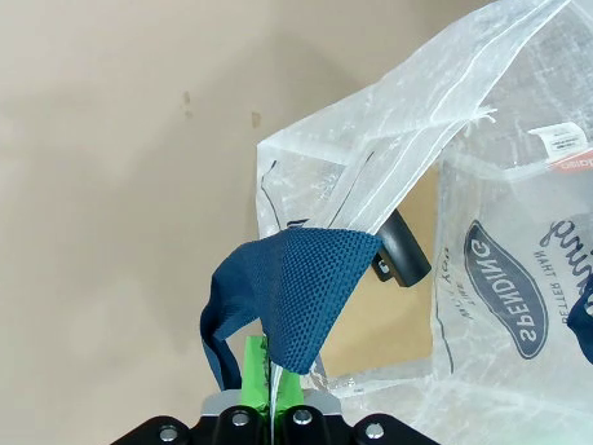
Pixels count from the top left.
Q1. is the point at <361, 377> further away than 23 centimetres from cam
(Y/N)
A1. Y

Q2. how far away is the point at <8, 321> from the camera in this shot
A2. Approximately 34.0 centimetres

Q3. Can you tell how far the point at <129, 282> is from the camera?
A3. Approximately 37.2 centimetres

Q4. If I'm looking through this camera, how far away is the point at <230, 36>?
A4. Approximately 38.3 centimetres

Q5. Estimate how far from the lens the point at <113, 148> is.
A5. Approximately 36.1 centimetres

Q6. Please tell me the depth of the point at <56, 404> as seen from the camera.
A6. Approximately 35.7 centimetres

